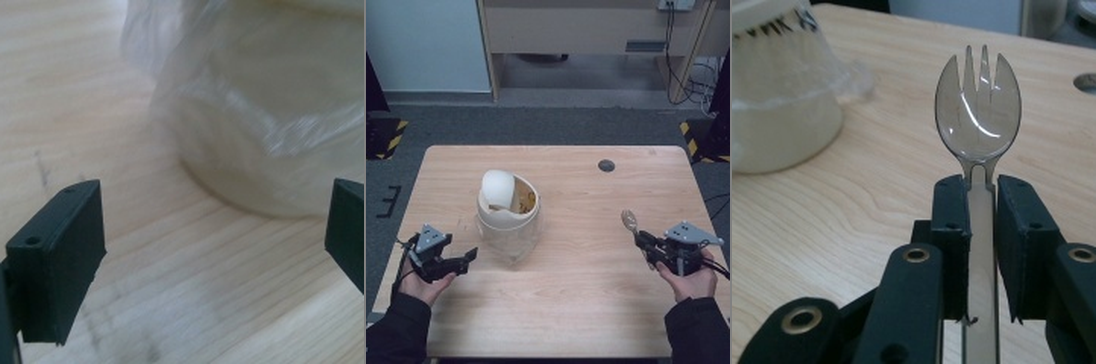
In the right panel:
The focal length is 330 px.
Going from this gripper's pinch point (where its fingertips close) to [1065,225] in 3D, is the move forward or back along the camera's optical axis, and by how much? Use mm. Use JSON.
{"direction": "forward", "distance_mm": 117}

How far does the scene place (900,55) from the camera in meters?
0.46

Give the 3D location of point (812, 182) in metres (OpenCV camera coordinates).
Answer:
(-0.087, 0.001, 0.301)

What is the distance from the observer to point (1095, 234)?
0.22 m

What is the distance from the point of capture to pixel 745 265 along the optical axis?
250 millimetres

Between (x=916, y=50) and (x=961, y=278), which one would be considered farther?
(x=916, y=50)

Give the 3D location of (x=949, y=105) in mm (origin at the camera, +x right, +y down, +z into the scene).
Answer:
(11, -23, 99)

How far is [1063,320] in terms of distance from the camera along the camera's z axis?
0.210 ft

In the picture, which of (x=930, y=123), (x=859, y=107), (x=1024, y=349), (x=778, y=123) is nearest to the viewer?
(x=1024, y=349)

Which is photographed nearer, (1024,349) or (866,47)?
(1024,349)

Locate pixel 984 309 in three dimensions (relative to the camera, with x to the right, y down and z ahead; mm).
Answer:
(18, 32, 81)

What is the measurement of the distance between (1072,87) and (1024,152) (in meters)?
0.13

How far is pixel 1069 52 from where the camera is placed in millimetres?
405

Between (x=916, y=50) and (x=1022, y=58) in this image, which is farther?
(x=916, y=50)

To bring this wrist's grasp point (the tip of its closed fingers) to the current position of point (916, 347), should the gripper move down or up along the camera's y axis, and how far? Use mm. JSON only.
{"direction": "down", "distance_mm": 17}

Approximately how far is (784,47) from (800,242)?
0.14 metres

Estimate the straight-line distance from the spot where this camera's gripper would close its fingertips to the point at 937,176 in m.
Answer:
0.17

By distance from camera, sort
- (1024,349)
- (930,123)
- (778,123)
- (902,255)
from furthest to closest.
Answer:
1. (930,123)
2. (778,123)
3. (1024,349)
4. (902,255)

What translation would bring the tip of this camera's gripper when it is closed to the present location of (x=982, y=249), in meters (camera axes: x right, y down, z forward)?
(-0.004, 0.012, -0.024)

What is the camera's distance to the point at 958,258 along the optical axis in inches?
2.85

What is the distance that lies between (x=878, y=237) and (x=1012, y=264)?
179mm

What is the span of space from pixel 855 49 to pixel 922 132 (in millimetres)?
239

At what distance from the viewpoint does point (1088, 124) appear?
30.0 centimetres

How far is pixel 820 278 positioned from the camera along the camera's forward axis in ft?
0.76

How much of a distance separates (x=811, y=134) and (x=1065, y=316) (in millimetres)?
280

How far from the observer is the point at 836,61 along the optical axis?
298 millimetres

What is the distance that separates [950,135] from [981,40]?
0.42 m
